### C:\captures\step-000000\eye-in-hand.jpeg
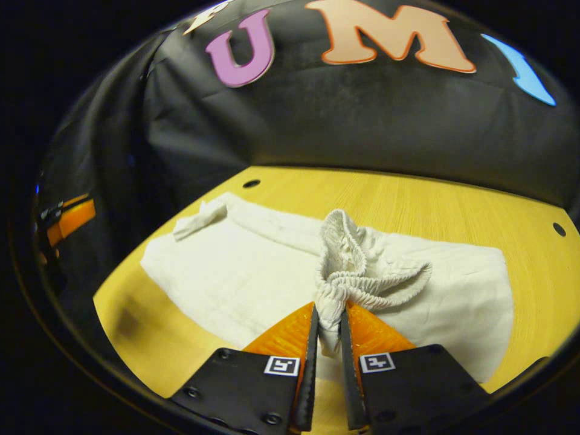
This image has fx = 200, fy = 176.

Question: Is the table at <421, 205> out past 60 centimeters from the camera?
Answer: No

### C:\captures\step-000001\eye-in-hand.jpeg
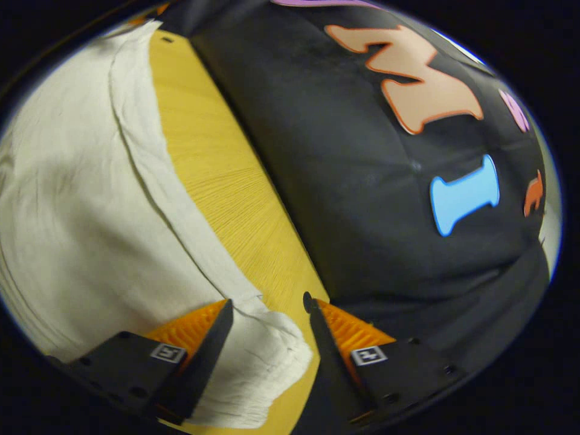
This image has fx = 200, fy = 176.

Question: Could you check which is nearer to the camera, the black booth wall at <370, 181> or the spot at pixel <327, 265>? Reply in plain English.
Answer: That would be the black booth wall at <370, 181>.

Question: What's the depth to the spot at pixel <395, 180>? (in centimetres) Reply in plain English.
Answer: The depth is 37.0 centimeters.

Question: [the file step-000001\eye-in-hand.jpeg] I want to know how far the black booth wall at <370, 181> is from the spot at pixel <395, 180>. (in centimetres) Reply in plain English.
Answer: About 5.9 centimeters apart.

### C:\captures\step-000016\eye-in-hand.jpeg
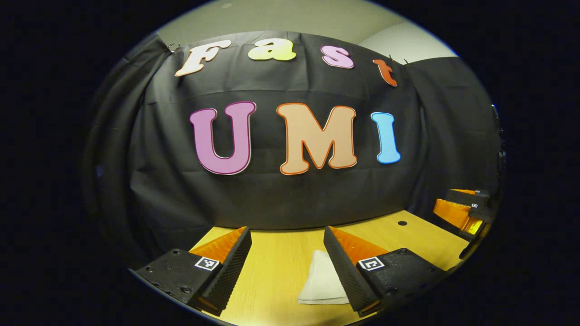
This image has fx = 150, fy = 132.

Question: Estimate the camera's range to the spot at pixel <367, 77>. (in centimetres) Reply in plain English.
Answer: It's roughly 50.0 centimeters from the lens.

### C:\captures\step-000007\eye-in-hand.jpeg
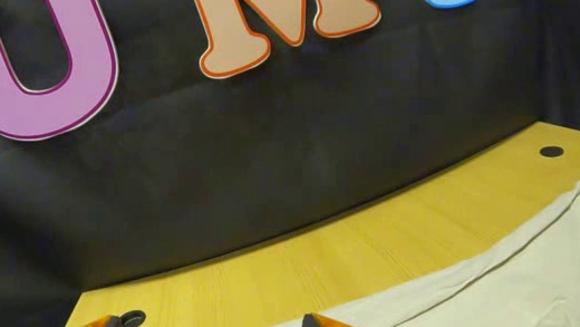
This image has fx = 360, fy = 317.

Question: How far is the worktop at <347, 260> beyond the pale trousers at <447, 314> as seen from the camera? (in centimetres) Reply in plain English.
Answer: 18.2 centimeters.

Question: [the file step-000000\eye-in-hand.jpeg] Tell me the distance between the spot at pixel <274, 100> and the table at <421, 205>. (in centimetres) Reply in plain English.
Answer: It's about 51.3 centimeters.

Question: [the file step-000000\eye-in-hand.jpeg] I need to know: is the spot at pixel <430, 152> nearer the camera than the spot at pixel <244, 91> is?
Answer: Yes

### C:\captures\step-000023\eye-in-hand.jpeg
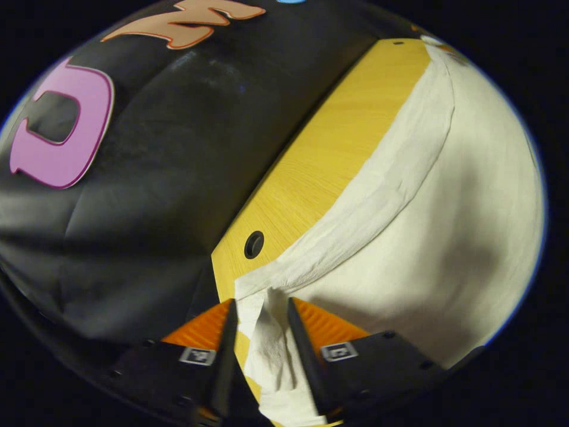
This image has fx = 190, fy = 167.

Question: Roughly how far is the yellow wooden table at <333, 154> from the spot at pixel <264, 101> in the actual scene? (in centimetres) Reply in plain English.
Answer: Estimated: 18.0 centimeters.

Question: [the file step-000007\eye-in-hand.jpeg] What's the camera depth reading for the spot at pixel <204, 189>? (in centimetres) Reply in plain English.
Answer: Its depth is about 51.6 centimeters.

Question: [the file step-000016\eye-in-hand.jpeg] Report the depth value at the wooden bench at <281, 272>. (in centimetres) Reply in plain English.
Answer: Roughly 32.4 centimeters.

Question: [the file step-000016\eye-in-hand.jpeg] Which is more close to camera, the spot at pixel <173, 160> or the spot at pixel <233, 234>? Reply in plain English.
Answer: The closer one is the spot at pixel <233, 234>.

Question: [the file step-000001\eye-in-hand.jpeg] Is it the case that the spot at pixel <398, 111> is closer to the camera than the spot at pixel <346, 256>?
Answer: Yes

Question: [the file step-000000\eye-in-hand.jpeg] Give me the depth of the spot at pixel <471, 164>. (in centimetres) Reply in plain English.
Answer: Around 33.0 centimeters.

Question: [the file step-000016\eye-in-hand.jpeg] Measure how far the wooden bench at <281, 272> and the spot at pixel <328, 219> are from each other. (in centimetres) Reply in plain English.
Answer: That's roughly 32.5 centimeters.

